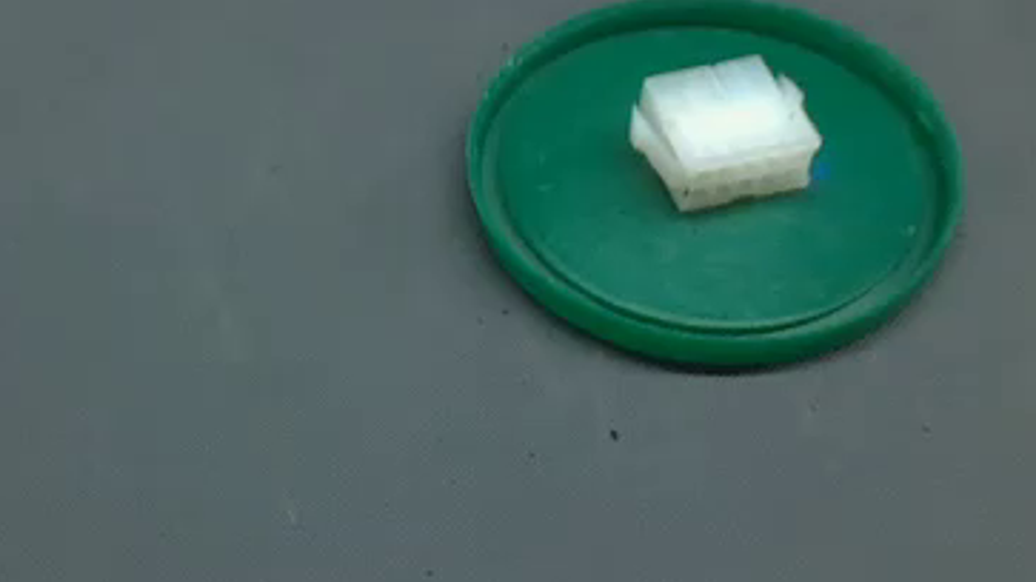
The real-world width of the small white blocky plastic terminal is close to 30 mm.
